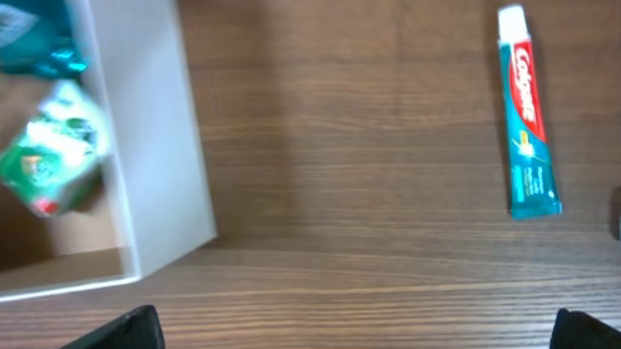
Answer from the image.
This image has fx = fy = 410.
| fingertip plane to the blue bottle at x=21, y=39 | 16.8cm |
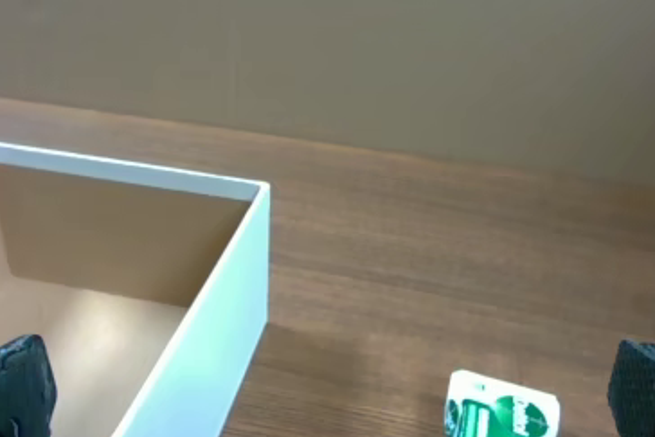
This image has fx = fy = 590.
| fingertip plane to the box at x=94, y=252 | 24.4cm |
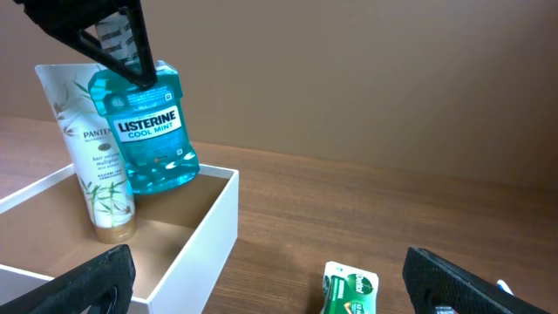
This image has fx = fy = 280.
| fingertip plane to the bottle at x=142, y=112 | 17.1cm |
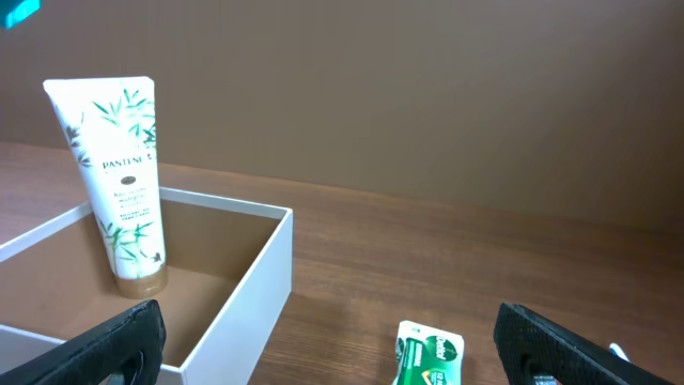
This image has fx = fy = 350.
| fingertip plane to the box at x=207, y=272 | 24.2cm |
